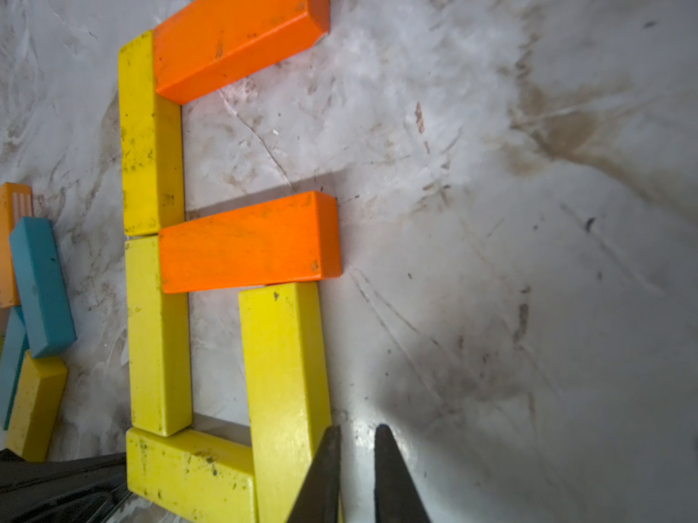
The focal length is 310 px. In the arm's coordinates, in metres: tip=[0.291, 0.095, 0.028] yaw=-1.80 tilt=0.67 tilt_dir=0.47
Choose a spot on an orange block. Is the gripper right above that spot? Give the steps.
Orange block: pixel (217, 40)
Spot straight below the gripper: (379, 423)
Offset right in the image ≈ -0.063 m
Offset up in the image ≈ 0.138 m
Image right, in the arm's axes = (cos(yaw), sin(yaw)) = (cos(-1.80), sin(-1.80)) = (-0.227, -0.974)
Image up, in the arm's axes = (-sin(yaw), cos(yaw)) = (0.974, -0.227)
Move = offset right × image right + offset up × image up = -0.063 × (-0.227, -0.974) + 0.138 × (0.974, -0.227) = (0.149, 0.030) m
Goal = tip + move = (0.291, 0.095) + (0.149, 0.030) = (0.440, 0.125) m
Length of the move = √(0.149² + 0.030²) = 0.152 m
Lined up (within 0.02 m)? 0.152 ≥ 0.02, so no
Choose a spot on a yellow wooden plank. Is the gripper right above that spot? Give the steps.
Yellow wooden plank: pixel (160, 372)
Spot straight below the gripper: (379, 423)
Offset right in the image ≈ -0.104 m
Offset up in the image ≈ 0.006 m
Image right, in the arm's axes = (cos(yaw), sin(yaw)) = (cos(-1.80), sin(-1.80)) = (-0.227, -0.974)
Image up, in the arm's axes = (-sin(yaw), cos(yaw)) = (0.974, -0.227)
Move = offset right × image right + offset up × image up = -0.104 × (-0.227, -0.974) + 0.006 × (0.974, -0.227) = (0.029, 0.100) m
Goal = tip + move = (0.291, 0.095) + (0.029, 0.100) = (0.320, 0.195) m
Length of the move = √(0.029² + 0.100²) = 0.104 m
Lined up (within 0.02 m)? 0.104 ≥ 0.02, so no
